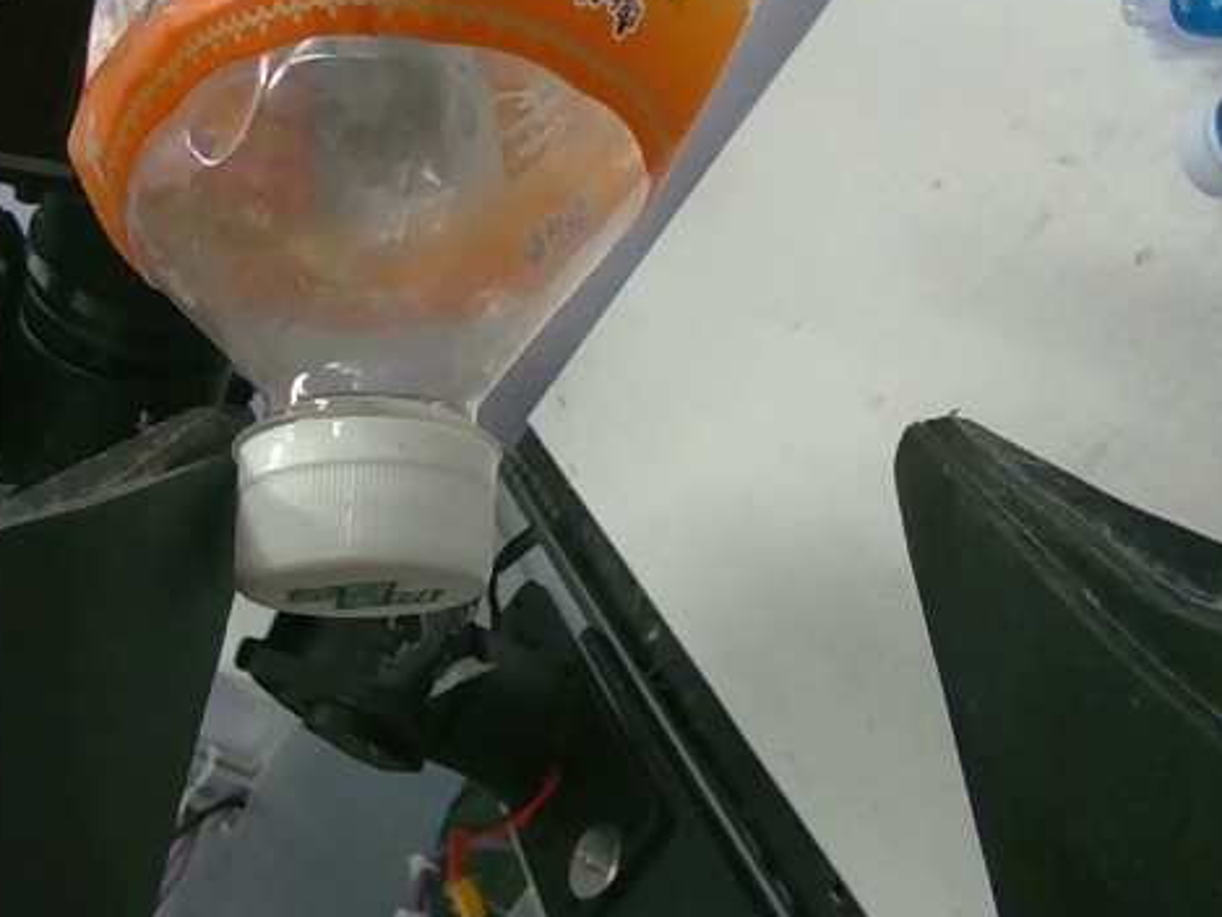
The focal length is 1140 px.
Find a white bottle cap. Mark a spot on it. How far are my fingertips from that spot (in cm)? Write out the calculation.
Where the fingertips would meet: pixel (575, 434), depth ≈ 14.9 cm
White bottle cap: pixel (366, 480), depth ≈ 12.2 cm
Forward = object depth - fingertip depth = 12.2 - 14.9 = -2.7 cm
Right of the fingertips ≈ -2.2 cm
Down from the fingertips ≈ 0.2 cm
Straight-line distance = sqrt(forward^2 + right^2 + down^2) = sqrt((-2.7)^2 + (-2.2)^2 + 0.2^2) = 3.5 cm
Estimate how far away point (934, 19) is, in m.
0.631
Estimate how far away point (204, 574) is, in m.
0.130
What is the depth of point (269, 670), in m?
0.450
